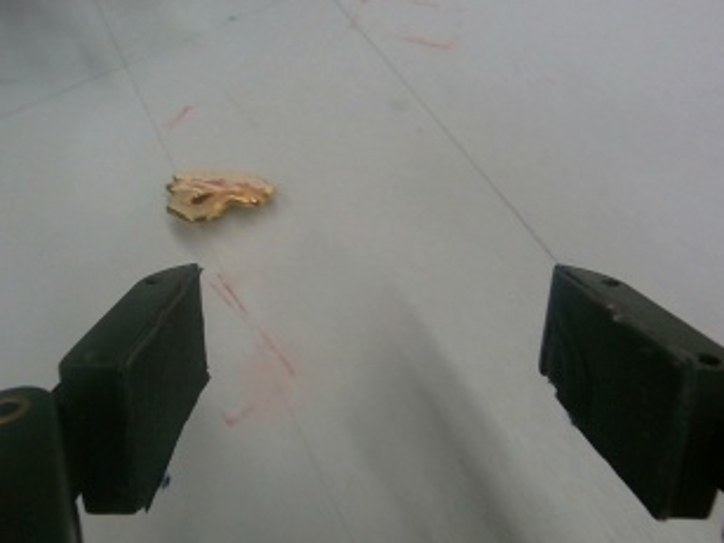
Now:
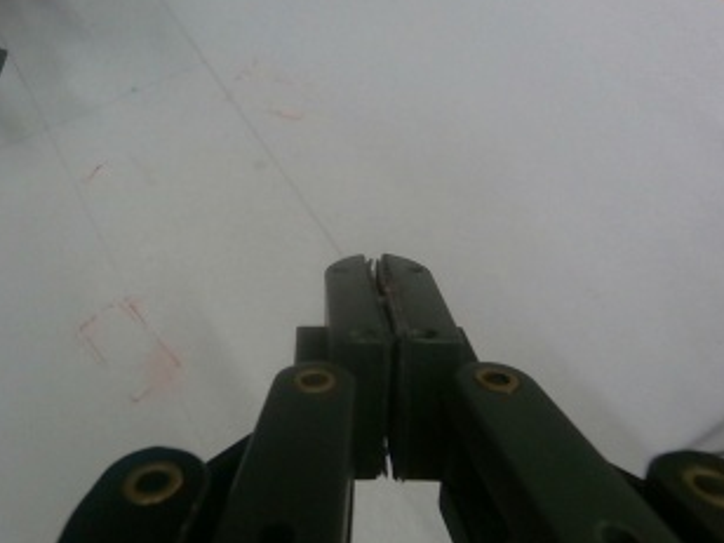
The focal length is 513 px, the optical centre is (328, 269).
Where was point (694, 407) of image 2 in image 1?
out of view
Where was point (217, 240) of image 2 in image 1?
[343, 201]
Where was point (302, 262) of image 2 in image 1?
[465, 231]
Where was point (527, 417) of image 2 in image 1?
on the gripper
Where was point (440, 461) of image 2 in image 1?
on the gripper
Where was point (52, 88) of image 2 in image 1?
[135, 19]
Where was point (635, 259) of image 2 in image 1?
out of view
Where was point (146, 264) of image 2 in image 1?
[248, 230]
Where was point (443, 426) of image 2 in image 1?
on the gripper
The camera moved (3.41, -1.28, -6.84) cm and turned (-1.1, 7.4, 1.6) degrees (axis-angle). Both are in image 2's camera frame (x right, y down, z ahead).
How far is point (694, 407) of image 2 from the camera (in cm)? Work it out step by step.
In image 1: out of view, so can't triangulate
Estimated depth ≈ 21.2 cm
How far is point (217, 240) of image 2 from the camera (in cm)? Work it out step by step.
In image 1: (343, 201)
Lens distortion: small
With the camera's turn undone = (343, 201) rotated by (1.1, -7.4, -1.6) degrees = (274, 191)
Parallax in x = 274 - 217 = 57 px
Pixels from centre = 274 - 328 = -54 px
Depth = (focal length · move right - pixels from centre · move ahead) / parallax = (513 · 3.41 - (-54) · (-6.84)) / 57 = (1749.33 - 369.36) / 57 = 1379.97 / 57 = 24.2 cm
